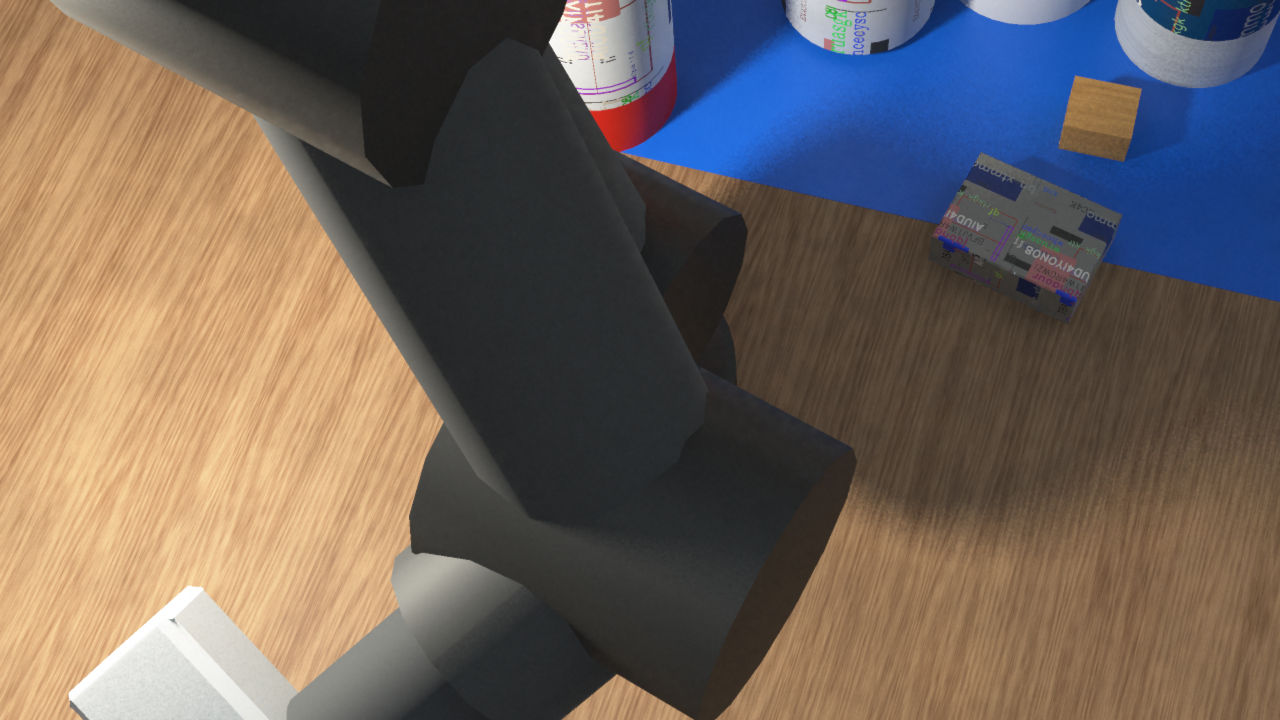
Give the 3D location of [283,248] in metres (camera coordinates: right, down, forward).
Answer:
(-0.176, -0.055, 0.915)

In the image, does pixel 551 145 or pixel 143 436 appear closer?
pixel 551 145

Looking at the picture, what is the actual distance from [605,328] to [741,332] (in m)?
0.38

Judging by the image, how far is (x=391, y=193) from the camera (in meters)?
0.46

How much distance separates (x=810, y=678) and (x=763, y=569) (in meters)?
0.30

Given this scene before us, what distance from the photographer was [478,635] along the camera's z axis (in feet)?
1.81

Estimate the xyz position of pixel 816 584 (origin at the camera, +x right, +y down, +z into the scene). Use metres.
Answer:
(0.079, 0.100, 0.824)

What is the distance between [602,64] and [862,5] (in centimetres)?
13.6

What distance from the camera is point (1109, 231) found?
862mm

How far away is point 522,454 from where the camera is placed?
519 millimetres

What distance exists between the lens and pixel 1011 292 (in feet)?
2.86

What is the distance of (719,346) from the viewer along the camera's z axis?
83.8cm

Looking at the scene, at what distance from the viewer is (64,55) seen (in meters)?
0.97

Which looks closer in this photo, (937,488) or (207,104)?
(937,488)

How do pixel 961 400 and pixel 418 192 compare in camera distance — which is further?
pixel 961 400

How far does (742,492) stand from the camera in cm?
52.8

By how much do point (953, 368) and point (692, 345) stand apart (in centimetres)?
16.1
